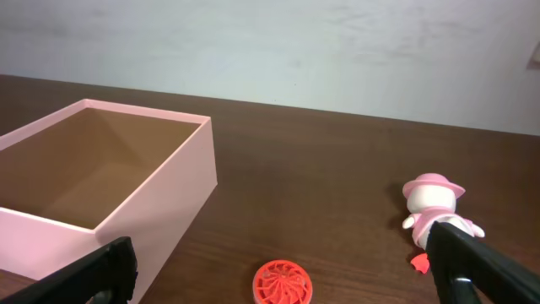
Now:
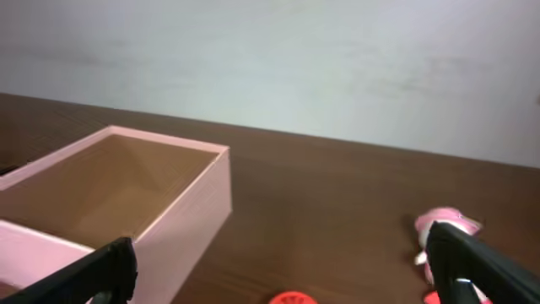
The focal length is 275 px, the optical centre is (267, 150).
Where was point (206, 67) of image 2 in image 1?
[187, 37]
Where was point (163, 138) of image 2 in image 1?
[141, 110]
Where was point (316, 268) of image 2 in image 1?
[304, 237]
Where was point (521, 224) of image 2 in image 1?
[504, 188]
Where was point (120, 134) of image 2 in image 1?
[94, 107]
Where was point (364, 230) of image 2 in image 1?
[352, 199]
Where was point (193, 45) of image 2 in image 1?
[172, 12]
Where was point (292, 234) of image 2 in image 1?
[279, 205]
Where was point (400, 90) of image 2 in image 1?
[389, 58]
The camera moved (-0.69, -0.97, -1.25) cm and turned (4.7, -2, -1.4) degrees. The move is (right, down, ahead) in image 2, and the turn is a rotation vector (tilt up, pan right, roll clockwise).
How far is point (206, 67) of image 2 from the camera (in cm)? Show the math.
Same point in image 1: (187, 37)
Lens distortion: small
Without the rotation = (187, 37) rotated by (-4.7, 2, 1.4) degrees = (202, 62)
Disparity in y = 62 - 67 = -5 px, too small to triangulate
Depth: about 63.3 cm
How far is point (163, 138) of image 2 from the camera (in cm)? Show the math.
Same point in image 1: (141, 110)
Lens distortion: small
Without the rotation = (141, 110) rotated by (-4.7, 2, 1.4) degrees = (154, 130)
Disparity in x = 154 - 163 = -9 px, too small to triangulate
Depth: about 36.9 cm
